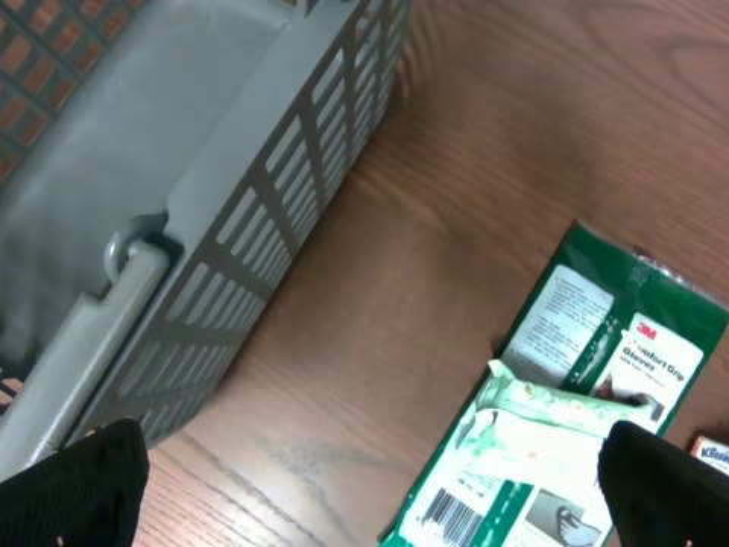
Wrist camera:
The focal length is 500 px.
Input: Right or left: which direction should I push the grey basket near (107, 192) to widen its gap from the photo's centre line?
Output: left
Input: Is the gripper's horizontal pixel coordinate larger or smaller than the green-and-white pack near (612, 339)'s, when x is measured from the left edge of the camera image?
Output: smaller
Input: If a hook dragged the grey basket near (107, 192) horizontally until it lined up with the picture's centre, would it move right or left?
Output: right
